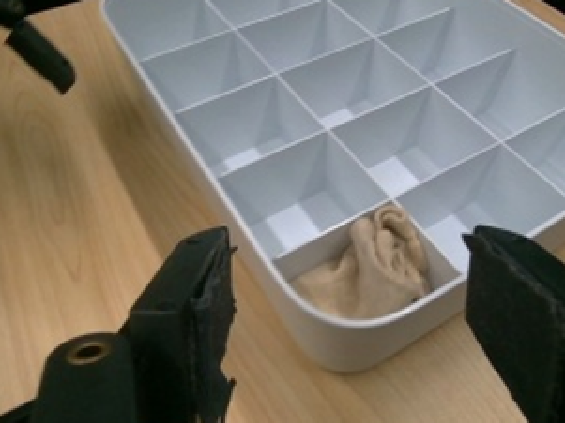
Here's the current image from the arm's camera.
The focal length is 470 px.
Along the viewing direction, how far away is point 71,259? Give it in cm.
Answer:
29.6 centimetres or so.
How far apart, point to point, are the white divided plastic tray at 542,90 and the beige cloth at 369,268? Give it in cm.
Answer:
19.6 centimetres or so.
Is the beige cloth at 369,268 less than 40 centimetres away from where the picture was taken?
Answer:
yes
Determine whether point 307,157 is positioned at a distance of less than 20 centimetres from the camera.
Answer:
no
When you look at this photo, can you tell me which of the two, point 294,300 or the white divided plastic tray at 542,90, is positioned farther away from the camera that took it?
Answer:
The white divided plastic tray at 542,90 is further.
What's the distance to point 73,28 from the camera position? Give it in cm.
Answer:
I'd say 45.3 centimetres.
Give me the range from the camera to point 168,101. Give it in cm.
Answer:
It's roughly 35.0 centimetres from the lens.
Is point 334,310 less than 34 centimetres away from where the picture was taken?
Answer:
yes
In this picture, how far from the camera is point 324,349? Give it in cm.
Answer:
Depth: 21.2 centimetres.
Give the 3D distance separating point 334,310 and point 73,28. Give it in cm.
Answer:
I get 38.2 centimetres.
